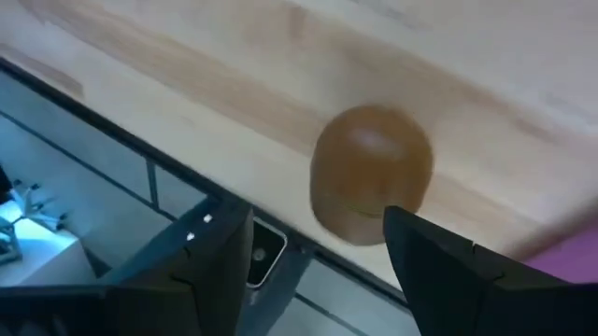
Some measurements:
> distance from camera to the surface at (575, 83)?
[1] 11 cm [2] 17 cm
[1] 11 cm
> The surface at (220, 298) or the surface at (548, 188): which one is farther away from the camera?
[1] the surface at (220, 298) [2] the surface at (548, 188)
[2] the surface at (548, 188)
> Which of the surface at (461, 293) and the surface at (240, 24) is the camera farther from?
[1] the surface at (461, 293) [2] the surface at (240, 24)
[2] the surface at (240, 24)
